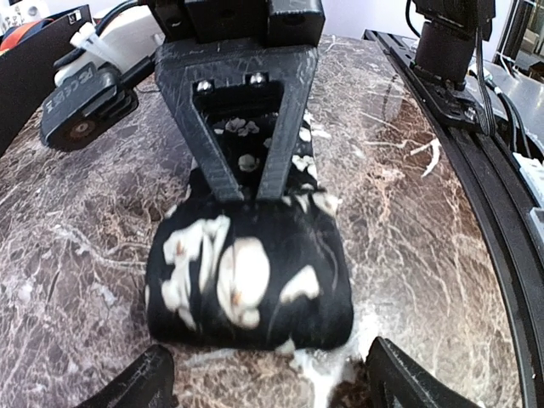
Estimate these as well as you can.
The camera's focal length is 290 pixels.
Q1. the depth at the spot at (492, 222)? Tell me briefly.
A1. Depth: 14.5 cm.

Q2. How far from the spot at (474, 49) is the spot at (492, 222)? Tell me briefly.
A2. About 19.6 cm, straight-line.

Q3. The spot at (308, 26) or the spot at (474, 49): which one is nearer the camera? Tell me briefly.
A3. The spot at (308, 26).

Q4. Is it the spot at (76, 338) or the spot at (31, 93) that's farther from the camera? Tell me briefly.
A4. Farther: the spot at (31, 93)

Q5. Depth reading at the spot at (195, 393)? Tell me briefly.
A5. Maybe 9.0 cm.

Q6. What distance separates the spot at (190, 376) from the camera? Tell me briefly.
A6. It's roughly 9.4 cm from the lens.

Q7. Between the spot at (31, 93) and the spot at (190, 376), what's the distance? Tell me briefly.
A7. The distance is about 30.9 cm.

Q8. Measure how far the spot at (76, 338) and the spot at (308, 26) are from each other. Tell me briefly.
A8. Straight line: 15.7 cm.

